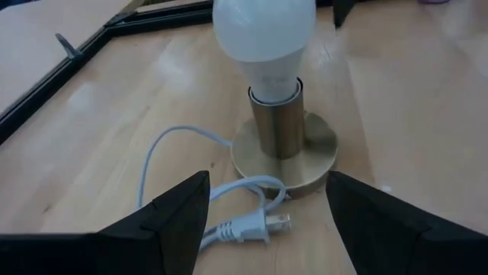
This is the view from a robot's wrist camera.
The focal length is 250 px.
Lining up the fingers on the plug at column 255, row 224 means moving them 0.1 inches left and 2.5 inches down.
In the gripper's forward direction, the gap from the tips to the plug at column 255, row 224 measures 1.9 inches.
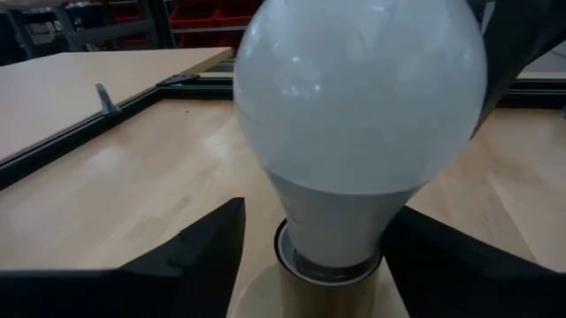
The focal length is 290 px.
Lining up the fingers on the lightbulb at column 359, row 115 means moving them 0.2 inches right and 1.8 inches up.
